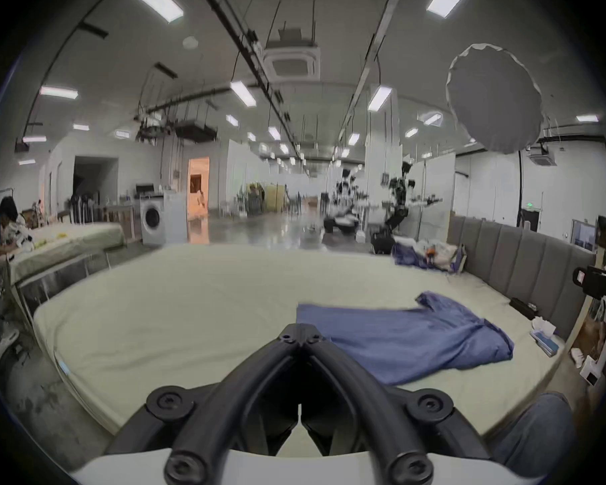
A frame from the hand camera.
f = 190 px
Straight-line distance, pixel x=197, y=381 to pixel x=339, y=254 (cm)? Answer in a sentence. Going straight from pixel x=197, y=381 to pixel x=339, y=254 covers 104.4 cm.
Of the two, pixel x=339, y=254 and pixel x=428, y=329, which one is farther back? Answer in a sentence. Looking at pixel x=339, y=254 and pixel x=428, y=329, the one further back is pixel x=339, y=254.
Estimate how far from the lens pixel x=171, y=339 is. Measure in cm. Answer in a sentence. The photo places pixel x=171, y=339 at a depth of 33.9 cm.
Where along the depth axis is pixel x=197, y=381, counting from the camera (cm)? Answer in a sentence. Relative to the camera, pixel x=197, y=381 sits at a depth of 25.0 cm.
